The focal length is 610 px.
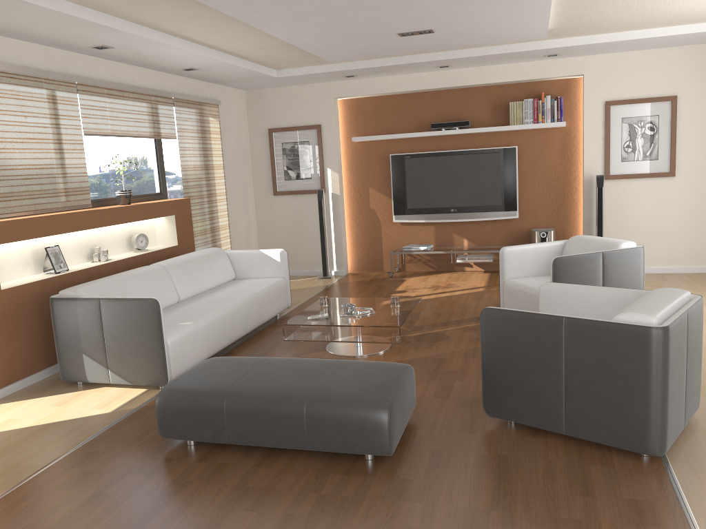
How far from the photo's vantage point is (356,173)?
816 cm

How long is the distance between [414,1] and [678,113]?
163 inches

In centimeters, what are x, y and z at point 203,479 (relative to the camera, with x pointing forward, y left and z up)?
(292, 71, -103)

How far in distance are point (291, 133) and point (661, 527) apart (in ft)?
21.7

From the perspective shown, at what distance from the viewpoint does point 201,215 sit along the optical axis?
6.99 meters

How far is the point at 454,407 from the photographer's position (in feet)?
11.8

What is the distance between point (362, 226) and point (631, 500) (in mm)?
6000

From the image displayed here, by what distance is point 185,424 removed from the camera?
3.18 metres

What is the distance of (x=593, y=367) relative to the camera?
9.48ft

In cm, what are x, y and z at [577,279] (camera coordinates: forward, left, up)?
(474, -174, -12)

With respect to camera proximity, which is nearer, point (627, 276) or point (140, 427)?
point (140, 427)

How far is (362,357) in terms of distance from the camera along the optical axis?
15.2 ft

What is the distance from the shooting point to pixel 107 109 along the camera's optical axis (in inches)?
215

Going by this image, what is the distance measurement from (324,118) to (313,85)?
44 cm

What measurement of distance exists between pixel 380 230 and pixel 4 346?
4.94 meters

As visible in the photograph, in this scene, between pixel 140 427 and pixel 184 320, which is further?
pixel 184 320

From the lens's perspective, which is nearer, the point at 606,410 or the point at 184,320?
the point at 606,410

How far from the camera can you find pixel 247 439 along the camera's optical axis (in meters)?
3.10

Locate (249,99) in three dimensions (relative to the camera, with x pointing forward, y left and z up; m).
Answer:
(8.14, 1.37, 2.20)

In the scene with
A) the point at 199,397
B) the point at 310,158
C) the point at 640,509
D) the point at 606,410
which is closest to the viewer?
the point at 640,509

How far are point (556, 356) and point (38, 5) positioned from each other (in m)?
3.61

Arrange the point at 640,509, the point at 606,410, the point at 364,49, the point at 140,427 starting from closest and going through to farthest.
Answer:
the point at 640,509 → the point at 606,410 → the point at 140,427 → the point at 364,49

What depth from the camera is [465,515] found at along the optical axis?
8.21 ft
